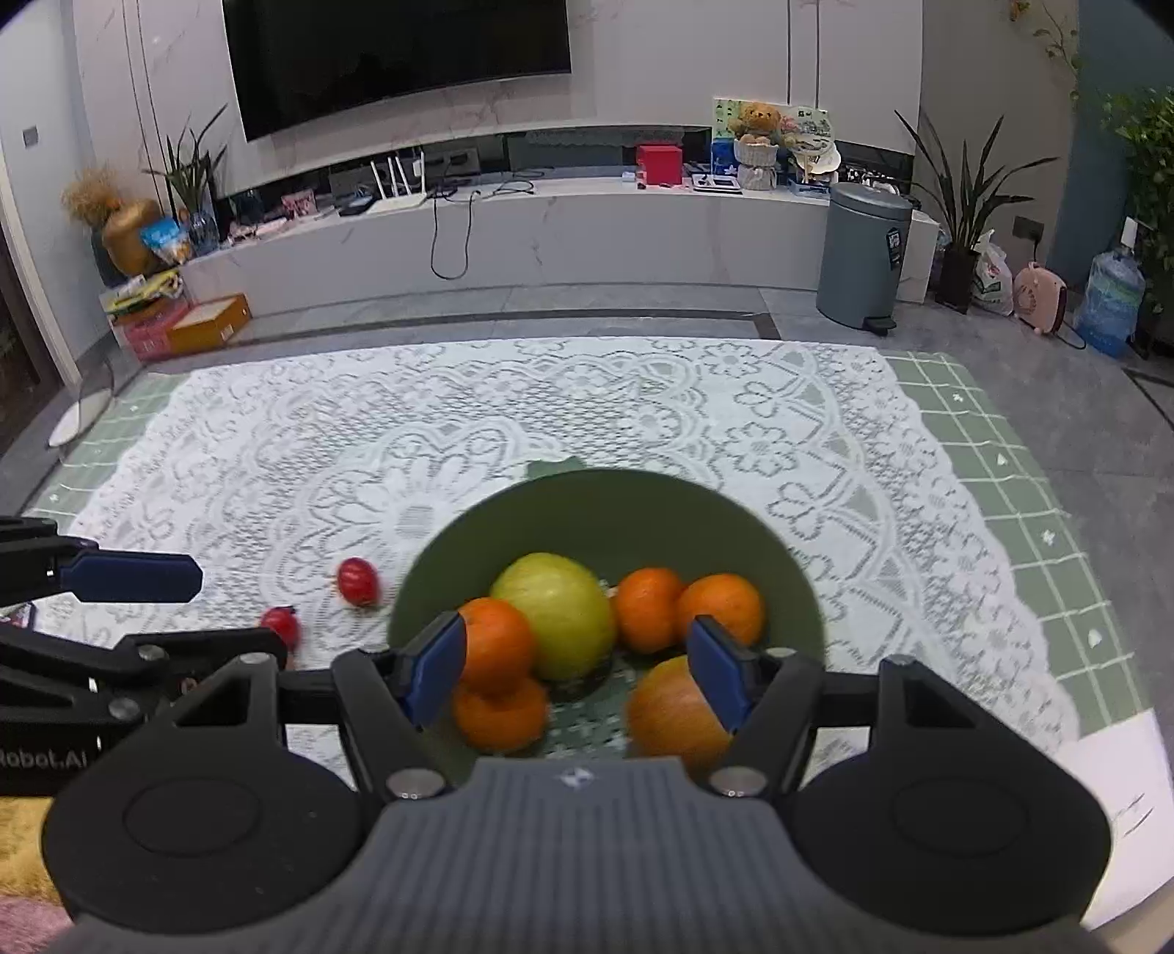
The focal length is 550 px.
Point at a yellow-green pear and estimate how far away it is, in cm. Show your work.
Location: (562, 613)
Endpoints: (526, 555), (595, 671)
Size in the image = √((595 − 526)² + (671 − 555)²) = 135 px
True size ≈ 7.0 cm
Depth = focal length × true size / size in the image = 550 × 7.0 / 135 = 28.5 cm
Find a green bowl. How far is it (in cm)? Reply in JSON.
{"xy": [610, 506], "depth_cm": 30.7}
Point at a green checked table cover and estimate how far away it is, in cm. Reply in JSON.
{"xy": [976, 418], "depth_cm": 45.1}
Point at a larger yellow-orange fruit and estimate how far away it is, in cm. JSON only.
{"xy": [672, 716], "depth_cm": 22.3}
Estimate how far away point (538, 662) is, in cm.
26.9
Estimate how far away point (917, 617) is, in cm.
30.4
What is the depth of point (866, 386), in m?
0.49
